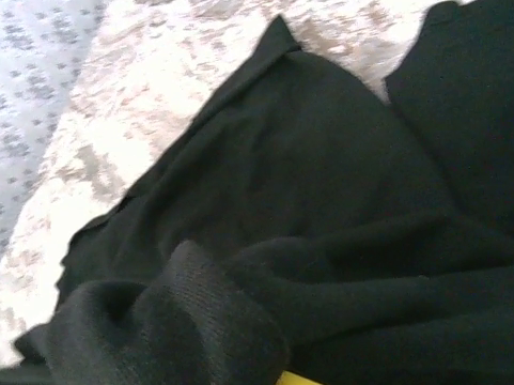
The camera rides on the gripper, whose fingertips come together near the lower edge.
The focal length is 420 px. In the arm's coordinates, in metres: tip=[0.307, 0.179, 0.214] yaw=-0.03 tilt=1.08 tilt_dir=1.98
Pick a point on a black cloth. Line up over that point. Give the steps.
Black cloth: at (365, 246)
Spot straight below the gripper: (228, 383)
Gap right in the image ≈ -0.012 m (measured in the arm's xy plane; from this camera angle, the point appears right of the landing spot)
Gap up in the image ≈ 0.089 m
Image right, in the arm's axes = (cos(yaw), sin(yaw)) = (cos(-0.03), sin(-0.03)) = (1.000, -0.030)
Image up, in the arm's axes = (-sin(yaw), cos(yaw)) = (0.030, 1.000)
Move = gap right × image right + gap up × image up = -0.012 × (1.000, -0.030) + 0.089 × (0.030, 1.000) = (-0.009, 0.089) m
Goal = tip + move = (0.307, 0.179) + (-0.009, 0.089) = (0.298, 0.268) m
Distance to move = √((-0.009)² + 0.089²) = 0.089 m
Already lined up (within 0.02 m)? 0.089 ≥ 0.02, so no
